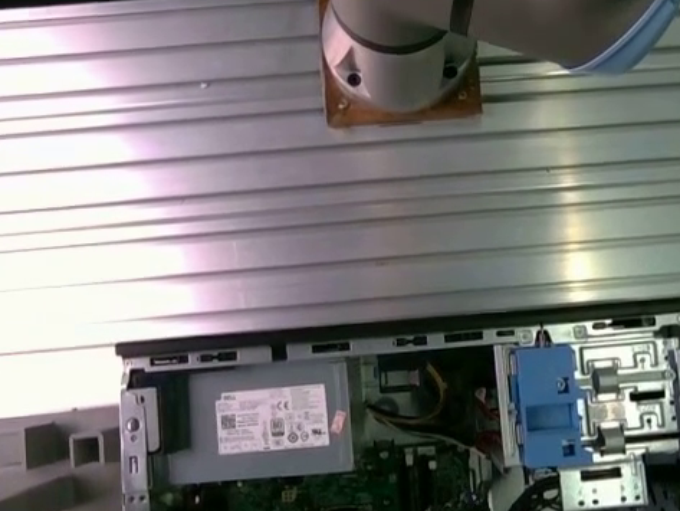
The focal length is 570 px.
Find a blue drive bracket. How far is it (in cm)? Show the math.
Position in the image: (545, 393)
Edges: (541, 347), (556, 467)
Apparent size = sqrt((556 - 541)^2 + (467 - 347)^2) = 121 px
Actual size ≈ 8.2 cm
Distance = focal length * actual size / apparent size = 570 * 8.2 / 121 = 38.6 cm
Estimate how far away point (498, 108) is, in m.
0.587
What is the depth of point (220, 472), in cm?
39.6
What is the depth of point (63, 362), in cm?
55.8
